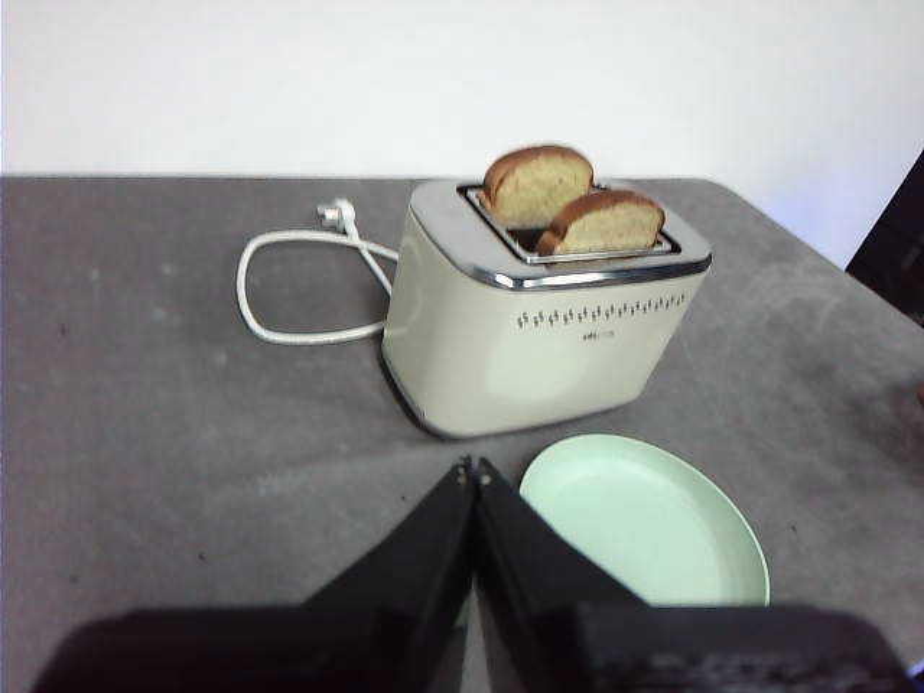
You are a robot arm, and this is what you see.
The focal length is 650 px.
Q: What move do the gripper fingers need, in their own frame, to reach the smaller slice seen at column 536, row 184? (in centimeters) Use signs: + is right and down and forward.
A: 5.1, -1.1, 42.7
